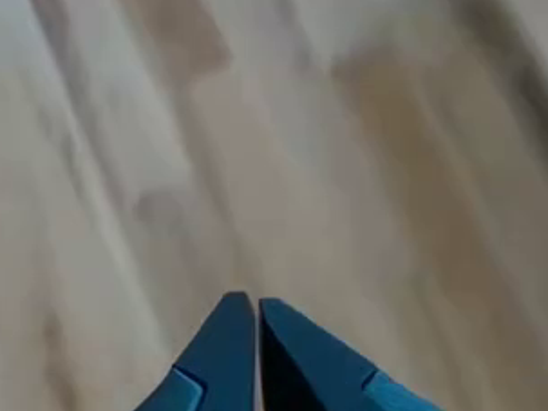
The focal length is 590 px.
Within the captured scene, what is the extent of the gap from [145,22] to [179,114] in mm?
57

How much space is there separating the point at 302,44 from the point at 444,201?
0.112 m

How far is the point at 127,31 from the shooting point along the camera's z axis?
31.4 cm

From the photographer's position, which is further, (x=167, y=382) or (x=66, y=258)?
(x=66, y=258)

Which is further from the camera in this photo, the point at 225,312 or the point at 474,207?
the point at 474,207

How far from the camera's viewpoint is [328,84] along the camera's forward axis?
1.047 ft

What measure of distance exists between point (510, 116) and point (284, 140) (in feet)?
0.398

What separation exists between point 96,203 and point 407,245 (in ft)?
0.516

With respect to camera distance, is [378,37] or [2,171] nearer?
[2,171]

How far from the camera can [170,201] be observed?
0.293 metres

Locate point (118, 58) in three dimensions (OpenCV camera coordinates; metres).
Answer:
(-0.084, -0.079, 0.309)

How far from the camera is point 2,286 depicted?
27.3cm

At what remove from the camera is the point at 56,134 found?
0.295 metres

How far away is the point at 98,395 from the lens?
26.6 cm

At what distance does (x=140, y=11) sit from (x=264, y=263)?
154 millimetres

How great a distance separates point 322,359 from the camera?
7.7 cm

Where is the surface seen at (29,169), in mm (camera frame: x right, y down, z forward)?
(-125, -19, 289)

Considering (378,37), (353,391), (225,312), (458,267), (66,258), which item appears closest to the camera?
(353,391)

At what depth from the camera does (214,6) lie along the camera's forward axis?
12.72 inches

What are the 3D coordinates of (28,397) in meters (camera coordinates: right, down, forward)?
(-0.116, 0.090, 0.262)

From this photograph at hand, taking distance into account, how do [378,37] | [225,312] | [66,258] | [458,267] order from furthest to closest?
[378,37] → [458,267] → [66,258] → [225,312]

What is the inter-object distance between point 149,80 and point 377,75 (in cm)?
12.2

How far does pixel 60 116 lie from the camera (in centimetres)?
29.8
